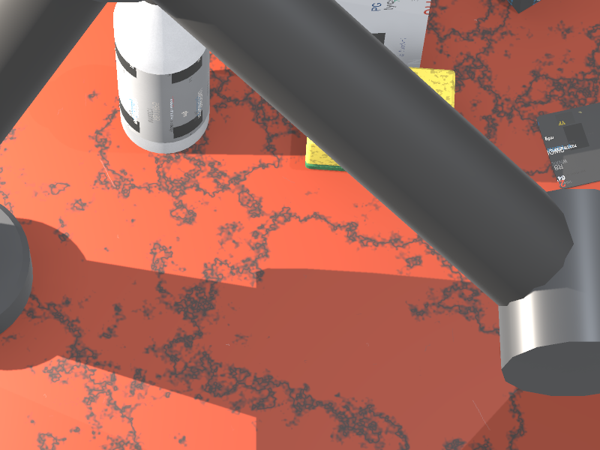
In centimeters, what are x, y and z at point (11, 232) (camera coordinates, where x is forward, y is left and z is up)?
(142.0, 17.6, -0.5)

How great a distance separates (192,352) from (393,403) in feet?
0.418

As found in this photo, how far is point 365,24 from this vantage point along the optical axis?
1.450m

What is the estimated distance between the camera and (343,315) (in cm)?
144.3

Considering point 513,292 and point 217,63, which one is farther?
point 217,63

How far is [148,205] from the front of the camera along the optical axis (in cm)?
147.0

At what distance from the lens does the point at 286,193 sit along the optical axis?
1.477m

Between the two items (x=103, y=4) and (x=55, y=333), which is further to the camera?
(x=55, y=333)

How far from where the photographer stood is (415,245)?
1.464m

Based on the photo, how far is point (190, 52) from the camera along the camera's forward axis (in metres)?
1.378

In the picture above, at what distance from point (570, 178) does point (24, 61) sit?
0.472m

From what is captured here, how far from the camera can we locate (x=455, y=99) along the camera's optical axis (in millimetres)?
1509

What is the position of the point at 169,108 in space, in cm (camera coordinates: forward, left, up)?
(143.0, 8.0, 7.2)

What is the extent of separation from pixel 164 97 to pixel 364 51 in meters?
0.376

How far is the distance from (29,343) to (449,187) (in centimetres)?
43.8

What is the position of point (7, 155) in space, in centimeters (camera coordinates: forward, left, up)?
(148.1, 18.6, 4.4)

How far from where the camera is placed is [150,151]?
1.485 metres

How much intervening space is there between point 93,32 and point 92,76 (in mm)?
32

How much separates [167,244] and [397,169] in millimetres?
415

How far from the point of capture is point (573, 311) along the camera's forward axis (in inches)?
42.31
